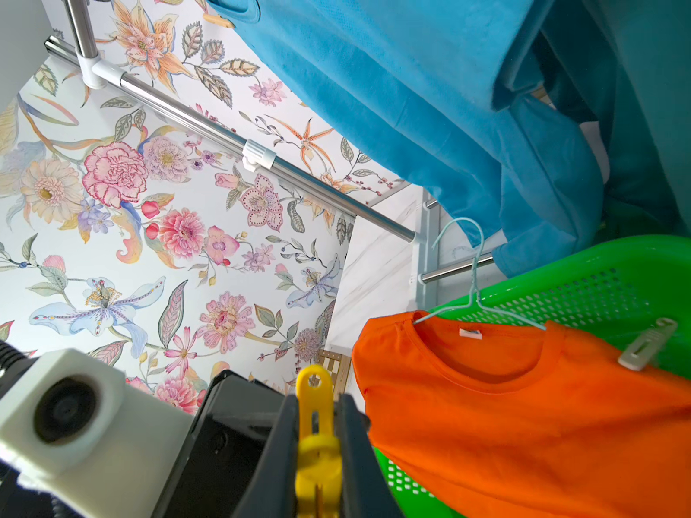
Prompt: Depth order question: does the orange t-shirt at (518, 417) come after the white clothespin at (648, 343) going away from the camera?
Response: yes

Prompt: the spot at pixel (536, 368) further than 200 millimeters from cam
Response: yes

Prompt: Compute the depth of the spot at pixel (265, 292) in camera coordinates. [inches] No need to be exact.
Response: about 34 inches

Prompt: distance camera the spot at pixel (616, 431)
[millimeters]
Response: about 260 millimeters

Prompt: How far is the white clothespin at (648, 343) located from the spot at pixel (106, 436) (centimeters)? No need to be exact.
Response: about 39 centimeters

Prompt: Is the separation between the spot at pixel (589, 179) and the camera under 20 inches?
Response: yes

